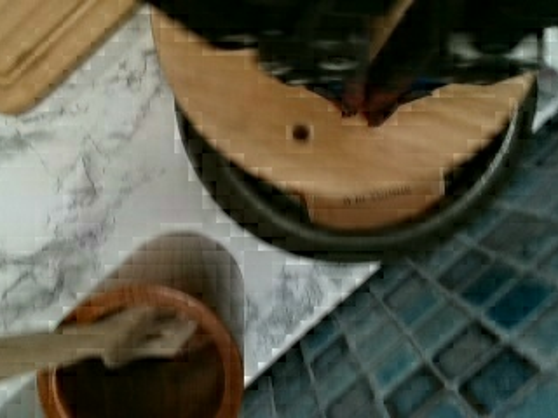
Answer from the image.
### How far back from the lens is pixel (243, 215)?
Around 0.241 m.

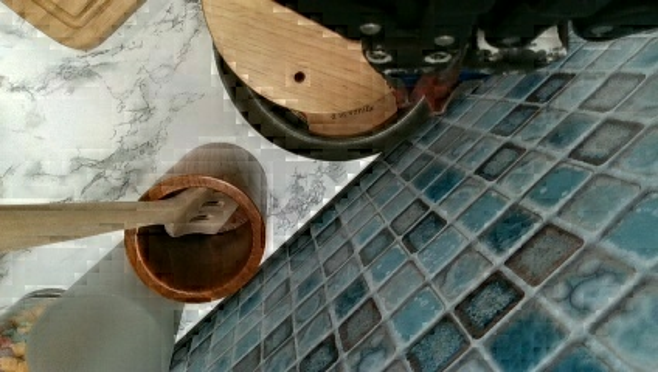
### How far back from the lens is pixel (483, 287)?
Around 0.238 m.

